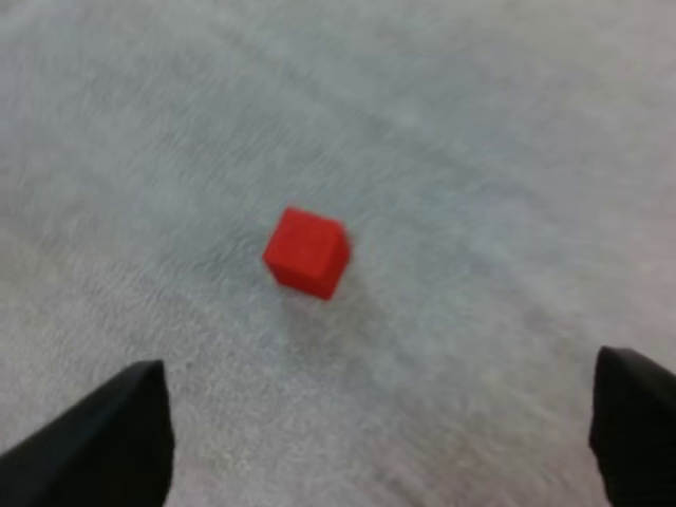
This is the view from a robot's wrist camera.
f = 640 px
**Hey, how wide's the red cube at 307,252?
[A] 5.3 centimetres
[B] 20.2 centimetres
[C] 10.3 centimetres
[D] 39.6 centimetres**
A

